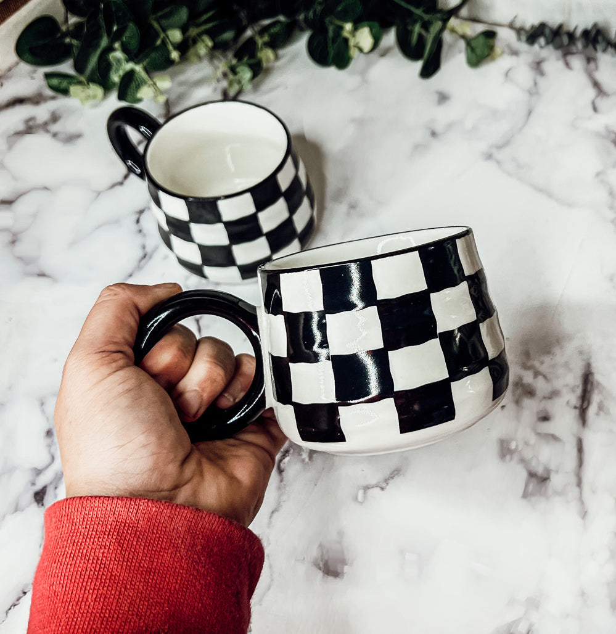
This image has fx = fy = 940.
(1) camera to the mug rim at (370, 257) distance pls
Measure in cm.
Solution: 32.0
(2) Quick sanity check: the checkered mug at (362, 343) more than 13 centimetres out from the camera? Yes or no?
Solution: yes
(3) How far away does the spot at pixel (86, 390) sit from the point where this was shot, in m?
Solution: 0.377
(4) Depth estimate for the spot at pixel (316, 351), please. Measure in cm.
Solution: 33.1
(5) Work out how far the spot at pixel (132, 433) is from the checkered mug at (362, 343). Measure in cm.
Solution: 10.5
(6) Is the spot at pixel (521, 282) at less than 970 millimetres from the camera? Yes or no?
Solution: yes
